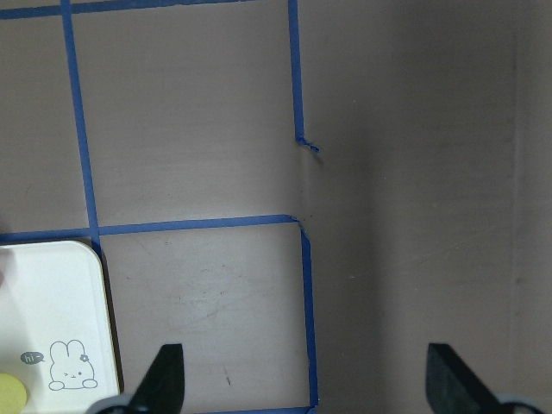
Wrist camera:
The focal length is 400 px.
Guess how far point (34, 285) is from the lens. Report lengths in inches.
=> 18.3 inches.
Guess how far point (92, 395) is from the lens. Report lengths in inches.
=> 19.0 inches.
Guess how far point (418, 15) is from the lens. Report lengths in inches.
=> 16.6 inches.
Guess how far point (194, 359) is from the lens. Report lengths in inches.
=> 18.8 inches.
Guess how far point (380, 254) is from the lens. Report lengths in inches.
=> 18.1 inches.
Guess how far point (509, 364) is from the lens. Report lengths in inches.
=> 18.9 inches.
